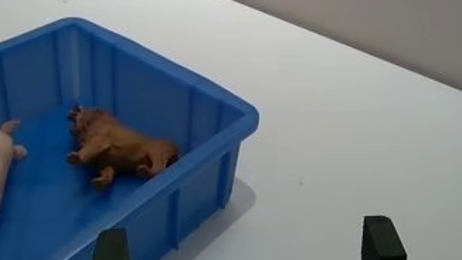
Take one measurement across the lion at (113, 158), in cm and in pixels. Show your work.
Real span ~ 4.6 cm
Opposite edges: (101, 187), (128, 126)
Span in the image = sqrt((128 - 101)**2 + (187 - 126)**2) = 67 px
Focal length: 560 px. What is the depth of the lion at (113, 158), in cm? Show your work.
Distance from the camera = focal length * real span / span in the image = 560 * 4.6 / 67 = 38.4 cm
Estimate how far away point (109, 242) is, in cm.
16.3
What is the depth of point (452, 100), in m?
0.511
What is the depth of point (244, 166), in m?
0.411
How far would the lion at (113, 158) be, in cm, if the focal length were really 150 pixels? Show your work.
Distance from the camera = focal length * real span / span in the image = 150 * 4.6 / 67 = 10.3 cm
